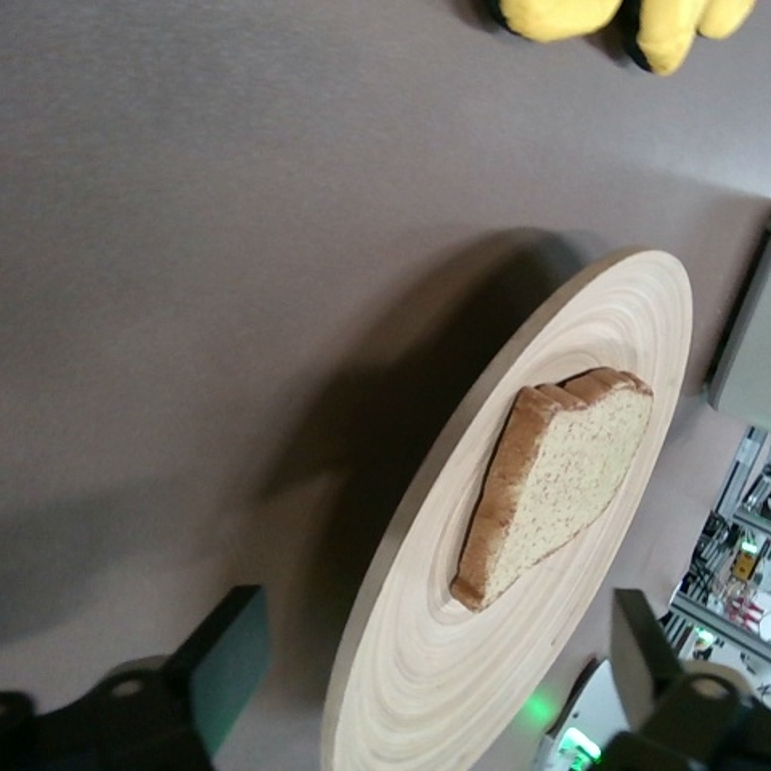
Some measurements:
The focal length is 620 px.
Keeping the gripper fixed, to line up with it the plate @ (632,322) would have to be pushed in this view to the left.
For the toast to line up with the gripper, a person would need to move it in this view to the left.
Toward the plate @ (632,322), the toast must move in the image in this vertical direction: up.
